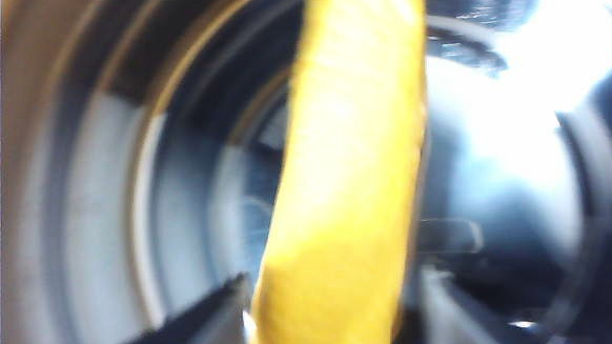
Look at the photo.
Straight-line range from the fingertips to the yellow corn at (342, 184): 3 centimeters.
